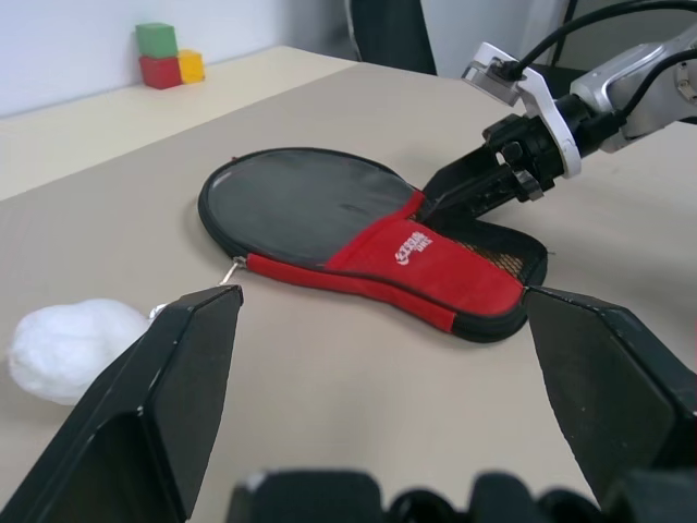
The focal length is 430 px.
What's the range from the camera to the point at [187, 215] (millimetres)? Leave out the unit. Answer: 376
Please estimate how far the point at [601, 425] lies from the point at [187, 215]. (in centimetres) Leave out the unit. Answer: 36.3
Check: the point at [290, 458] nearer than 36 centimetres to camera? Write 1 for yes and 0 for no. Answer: 1
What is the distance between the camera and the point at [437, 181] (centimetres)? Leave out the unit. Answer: 35.0
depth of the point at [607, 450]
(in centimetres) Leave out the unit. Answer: 7.1
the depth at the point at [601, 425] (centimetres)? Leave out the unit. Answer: 7.3
